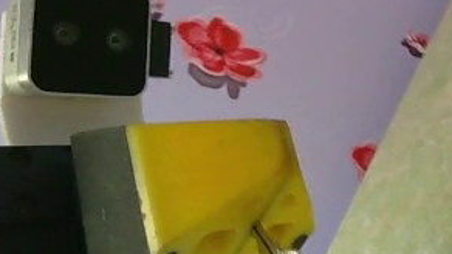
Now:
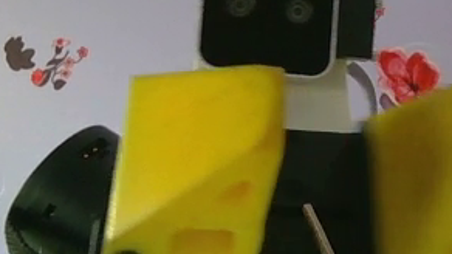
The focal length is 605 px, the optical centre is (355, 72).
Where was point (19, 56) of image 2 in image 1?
out of view
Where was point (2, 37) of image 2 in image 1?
out of view
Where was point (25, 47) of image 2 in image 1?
out of view
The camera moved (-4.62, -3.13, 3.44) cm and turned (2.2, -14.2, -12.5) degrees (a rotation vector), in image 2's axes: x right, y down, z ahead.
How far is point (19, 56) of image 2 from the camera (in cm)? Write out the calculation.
Same point in image 1: out of view, so can't triangulate
Depth by eye ≈ 70.2 cm
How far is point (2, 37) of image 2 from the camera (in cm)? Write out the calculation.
Same point in image 1: out of view, so can't triangulate
Depth by eye ≈ 70.3 cm
